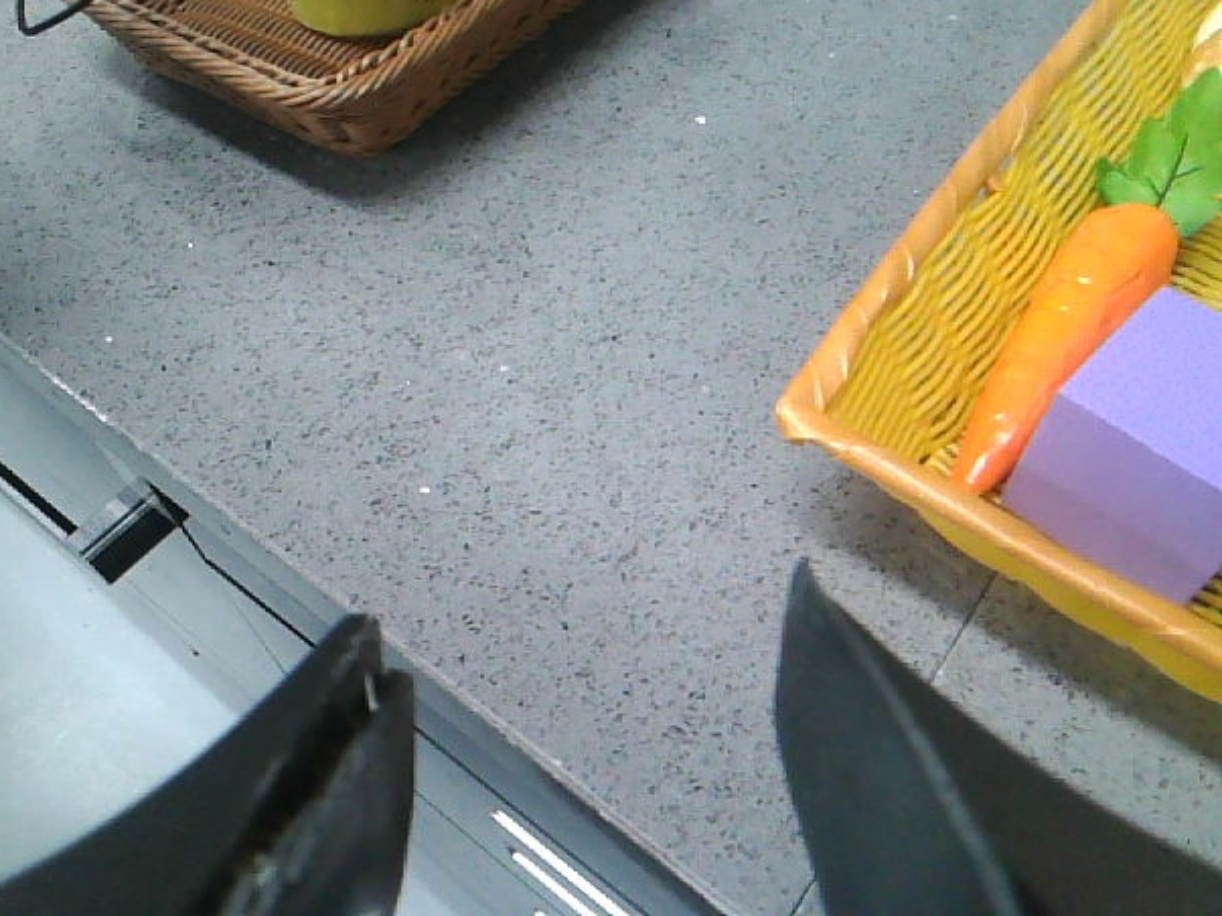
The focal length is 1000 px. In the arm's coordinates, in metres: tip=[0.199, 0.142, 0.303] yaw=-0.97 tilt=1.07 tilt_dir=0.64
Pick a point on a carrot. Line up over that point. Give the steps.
Carrot: pixel (1060, 327)
Where the gripper would land: below the picture
Gap right in the picture: about 0.154 m
Gap up in the picture: about 0.193 m
Picture right, in the arm's axes = (cos(yaw), sin(yaw)) = (cos(-0.97), sin(-0.97)) = (0.565, -0.825)
Picture up, in the arm's axes = (-sin(yaw), cos(yaw)) = (0.825, 0.565)
Move = gap right * picture right + gap up * picture up = 0.154 * (0.565, -0.825) + 0.193 * (0.825, 0.565) = (0.246, -0.018) m
Target = tip + move = (0.199, 0.142) + (0.246, -0.018) = (0.445, 0.124) m
Length of the move = sqrt(0.246^2 + (-0.018)^2) = 0.247 m
Lined up before the move (within 0.02 m)? 0.247 >= 0.02, so no
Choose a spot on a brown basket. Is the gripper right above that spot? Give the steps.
Brown basket: pixel (390, 96)
Where the gripper would land: below the picture
Gap right in the picture: about -0.089 m
Gap up in the picture: about 0.334 m
Picture right, in the arm's axes = (cos(yaw), sin(yaw)) = (cos(-0.97), sin(-0.97)) = (0.565, -0.825)
Picture up, in the arm's axes = (-sin(yaw), cos(yaw)) = (0.825, 0.565)
Move = gap right * picture right + gap up * picture up = -0.089 * (0.565, -0.825) + 0.334 * (0.825, 0.565) = (0.225, 0.262) m
Target = tip + move = (0.199, 0.142) + (0.225, 0.262) = (0.424, 0.404) m
Length of the move = sqrt(0.225^2 + 0.262^2) = 0.345 m
Lined up (within 0.02 m)? 0.345 >= 0.02, so no
